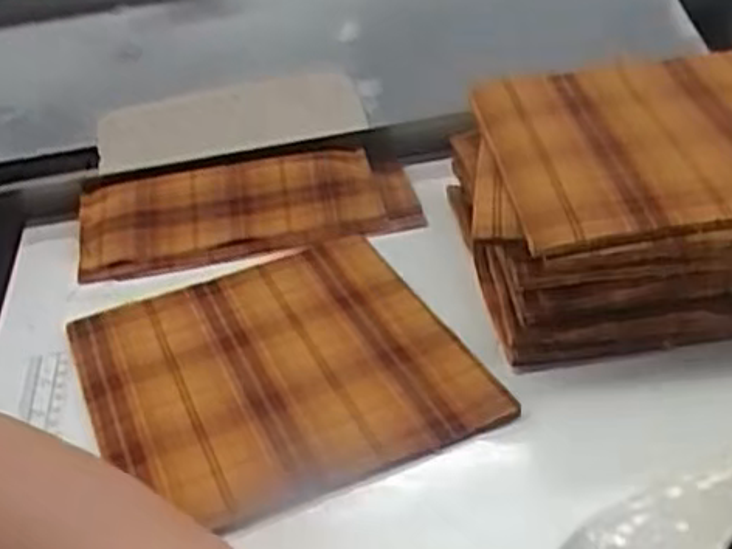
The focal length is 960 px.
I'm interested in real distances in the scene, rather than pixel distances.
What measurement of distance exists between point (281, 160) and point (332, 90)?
249mm

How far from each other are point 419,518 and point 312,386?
0.100 m

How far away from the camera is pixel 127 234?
0.598 meters

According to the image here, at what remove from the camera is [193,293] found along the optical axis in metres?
0.541

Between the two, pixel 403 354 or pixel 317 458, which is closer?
pixel 317 458

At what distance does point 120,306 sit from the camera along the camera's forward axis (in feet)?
1.774

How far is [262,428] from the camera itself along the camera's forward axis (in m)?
0.438

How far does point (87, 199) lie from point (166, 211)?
67mm

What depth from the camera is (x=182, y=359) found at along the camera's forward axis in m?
0.488

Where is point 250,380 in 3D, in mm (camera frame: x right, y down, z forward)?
(-57, 52, 471)

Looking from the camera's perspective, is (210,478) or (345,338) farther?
(345,338)

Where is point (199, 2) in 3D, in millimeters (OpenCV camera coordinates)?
(-188, -307, 1082)

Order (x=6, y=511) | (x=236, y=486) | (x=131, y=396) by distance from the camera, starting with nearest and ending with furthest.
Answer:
1. (x=6, y=511)
2. (x=236, y=486)
3. (x=131, y=396)

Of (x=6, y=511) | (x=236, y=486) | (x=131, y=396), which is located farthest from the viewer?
(x=131, y=396)

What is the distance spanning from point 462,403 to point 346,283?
5.03 inches

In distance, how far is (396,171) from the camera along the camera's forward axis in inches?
26.14

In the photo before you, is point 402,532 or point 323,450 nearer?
point 323,450

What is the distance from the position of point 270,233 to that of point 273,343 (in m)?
0.126

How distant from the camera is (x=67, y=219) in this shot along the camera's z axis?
0.646 metres

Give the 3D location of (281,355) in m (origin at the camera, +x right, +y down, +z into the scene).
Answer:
(-0.043, 0.041, 0.486)

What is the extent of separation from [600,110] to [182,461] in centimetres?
31.4

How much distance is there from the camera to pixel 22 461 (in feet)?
1.092

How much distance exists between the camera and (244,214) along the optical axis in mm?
619
